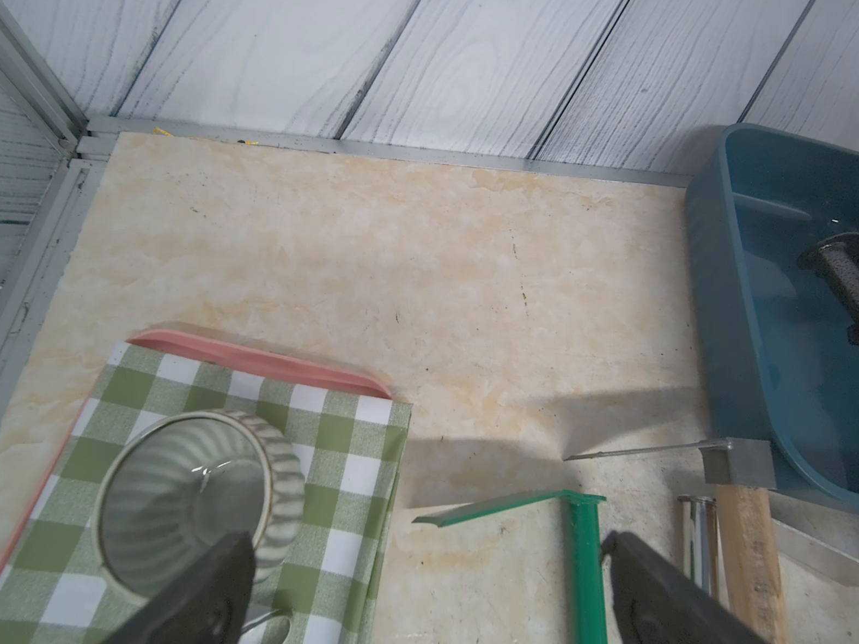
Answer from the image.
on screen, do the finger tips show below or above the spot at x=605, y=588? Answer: Above.
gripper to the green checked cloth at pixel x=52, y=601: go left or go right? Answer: Left.
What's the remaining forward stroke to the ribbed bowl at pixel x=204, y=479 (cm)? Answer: 12.0cm.
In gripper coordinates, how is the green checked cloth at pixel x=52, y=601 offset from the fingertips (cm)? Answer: Left: 21.6cm; down: 14.0cm; forward: 6.3cm.
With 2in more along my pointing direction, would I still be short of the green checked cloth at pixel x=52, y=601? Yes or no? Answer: Yes.
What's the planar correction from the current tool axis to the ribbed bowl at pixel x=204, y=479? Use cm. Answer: Left: 14.6cm; down: 10.8cm.
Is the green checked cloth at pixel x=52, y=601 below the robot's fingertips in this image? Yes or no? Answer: Yes.
